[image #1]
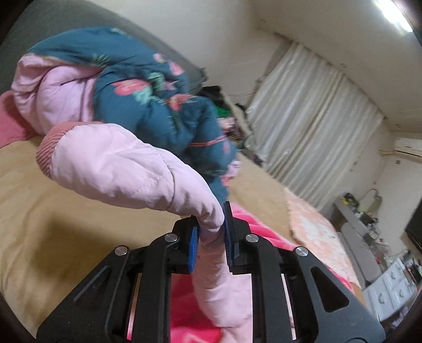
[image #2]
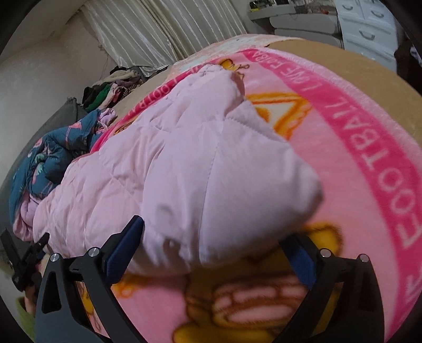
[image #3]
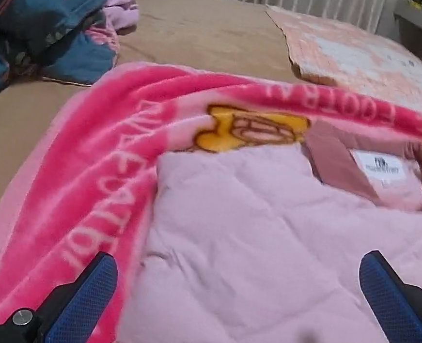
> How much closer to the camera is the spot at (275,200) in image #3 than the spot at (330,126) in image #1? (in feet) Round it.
6
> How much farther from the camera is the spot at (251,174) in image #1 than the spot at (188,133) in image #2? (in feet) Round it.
4
